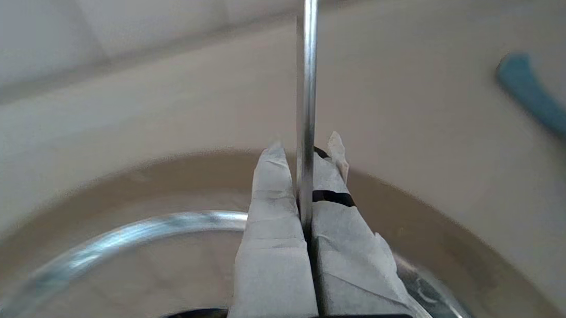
The distance of the surface at column 387, row 154 from the surface at column 282, row 63 is about 0.089 m.
The surface at column 532, row 295 lies at roughly 0.146 m from the camera.
The camera is separated from the surface at column 477, row 115 by 0.200 m.
The estimated depth of the surface at column 282, row 63 from the camera is 0.217 m.
